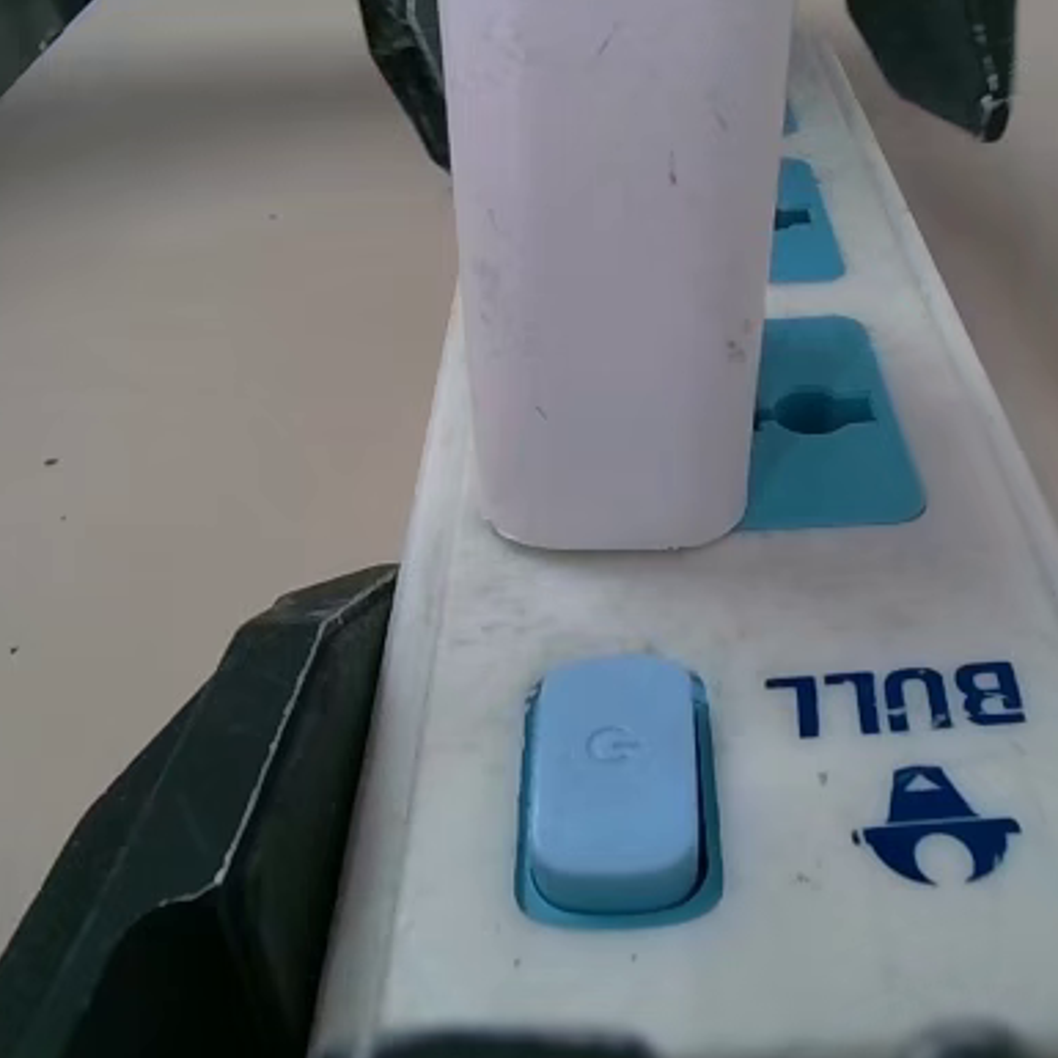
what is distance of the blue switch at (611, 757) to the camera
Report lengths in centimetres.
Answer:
7.2
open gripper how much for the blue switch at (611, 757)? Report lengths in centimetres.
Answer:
1.1
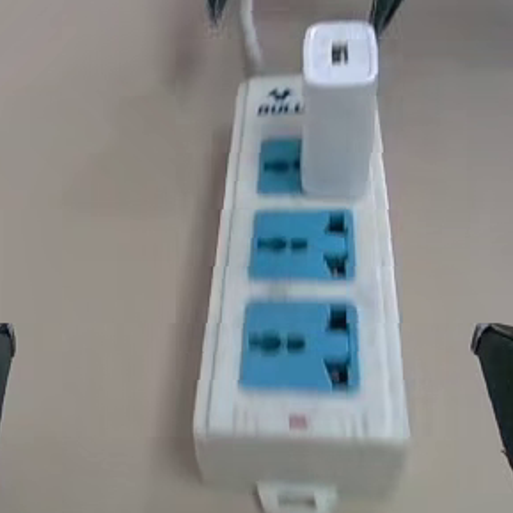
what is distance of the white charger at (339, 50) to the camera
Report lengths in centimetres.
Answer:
22.0
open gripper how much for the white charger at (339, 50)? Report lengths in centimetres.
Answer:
2.1
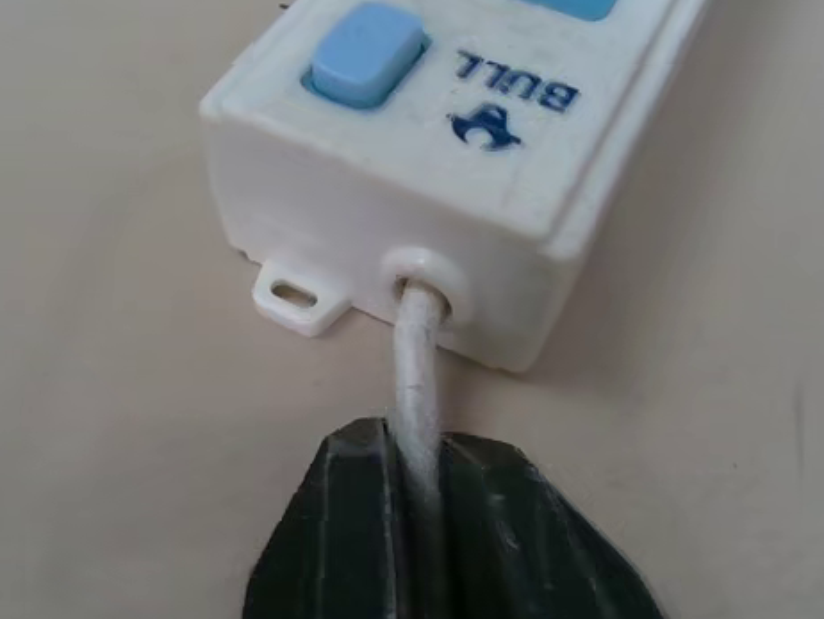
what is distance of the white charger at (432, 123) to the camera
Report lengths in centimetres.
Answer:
10.7
